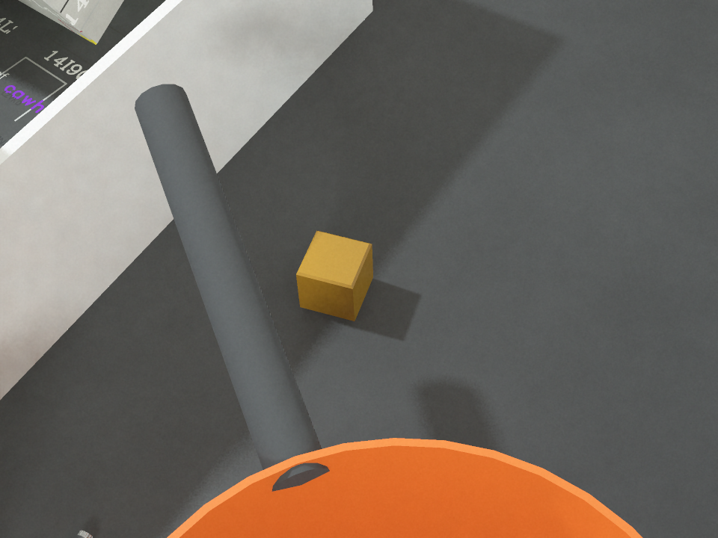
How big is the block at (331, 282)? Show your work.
Real span ≈ 3.8 cm
Edge pixels: (324, 313), (344, 237)
Span in pixels = sqrt((344 - 324)^2 + (313 - 237)^2) = 79 px
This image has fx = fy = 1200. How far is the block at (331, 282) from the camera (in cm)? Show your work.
Distance = focal length * real span / span in pixels = 1200 * 3.8 / 79 = 57.7 cm
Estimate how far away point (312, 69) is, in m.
0.69
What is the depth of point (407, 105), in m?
0.67
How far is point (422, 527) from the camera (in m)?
0.46
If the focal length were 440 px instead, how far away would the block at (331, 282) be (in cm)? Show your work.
Distance = focal length * real span / span in pixels = 440 * 3.8 / 79 = 21.2 cm
